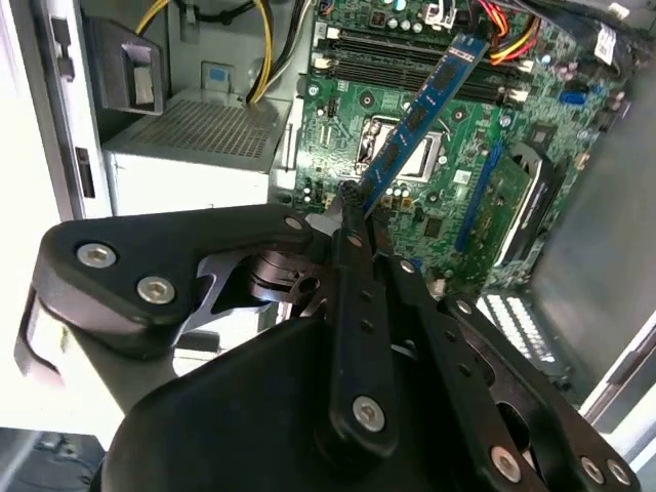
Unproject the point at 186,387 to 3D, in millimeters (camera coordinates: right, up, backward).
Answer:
(-21, -22, -61)

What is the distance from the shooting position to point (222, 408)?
0.061m

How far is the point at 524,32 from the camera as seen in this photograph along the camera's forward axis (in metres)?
0.236

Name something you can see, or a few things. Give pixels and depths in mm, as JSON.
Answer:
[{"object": "board", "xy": [466, 196], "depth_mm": 361}, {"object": "ram", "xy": [425, 103], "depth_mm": 150}, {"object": "power supply", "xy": [196, 154], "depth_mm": 211}]

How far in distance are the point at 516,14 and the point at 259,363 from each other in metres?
0.277

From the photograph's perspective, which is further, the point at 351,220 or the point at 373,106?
the point at 373,106

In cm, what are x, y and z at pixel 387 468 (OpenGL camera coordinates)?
(1.0, -3.6, -6.4)

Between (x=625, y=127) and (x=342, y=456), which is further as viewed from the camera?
(x=625, y=127)

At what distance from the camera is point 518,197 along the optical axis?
0.949ft

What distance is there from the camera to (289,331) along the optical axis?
0.083 m

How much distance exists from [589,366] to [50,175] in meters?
0.381

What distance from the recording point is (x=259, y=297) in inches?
4.31

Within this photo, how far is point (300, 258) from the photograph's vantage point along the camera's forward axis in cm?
11.3

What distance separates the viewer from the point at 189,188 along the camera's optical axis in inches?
8.18

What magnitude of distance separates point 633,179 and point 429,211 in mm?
152

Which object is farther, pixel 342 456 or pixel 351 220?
pixel 351 220

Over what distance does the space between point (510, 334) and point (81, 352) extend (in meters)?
0.362

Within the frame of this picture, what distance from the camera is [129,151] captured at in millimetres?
201
